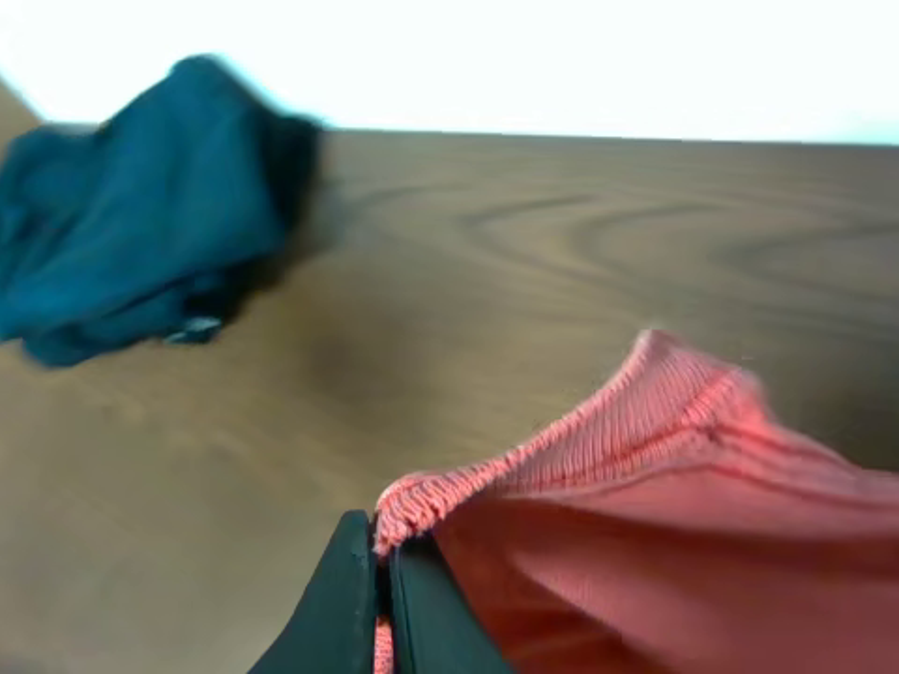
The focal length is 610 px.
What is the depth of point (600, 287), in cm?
43.2
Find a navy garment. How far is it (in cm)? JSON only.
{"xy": [133, 223], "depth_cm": 51.6}
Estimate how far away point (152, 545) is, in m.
0.460
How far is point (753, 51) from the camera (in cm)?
38.9
